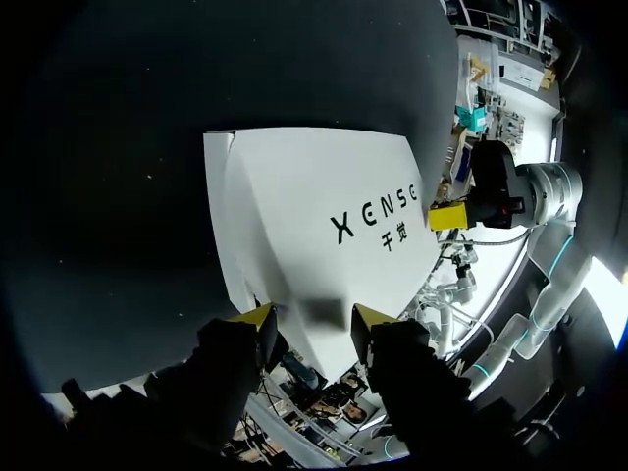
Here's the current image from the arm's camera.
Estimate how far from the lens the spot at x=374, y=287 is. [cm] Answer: 14.6cm
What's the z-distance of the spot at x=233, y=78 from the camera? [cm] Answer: 9.6cm
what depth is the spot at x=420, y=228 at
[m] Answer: 0.204m
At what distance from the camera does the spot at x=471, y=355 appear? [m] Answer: 3.273m
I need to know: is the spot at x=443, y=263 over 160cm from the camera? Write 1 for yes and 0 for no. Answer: 1
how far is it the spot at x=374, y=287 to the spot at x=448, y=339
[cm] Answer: 141.7cm
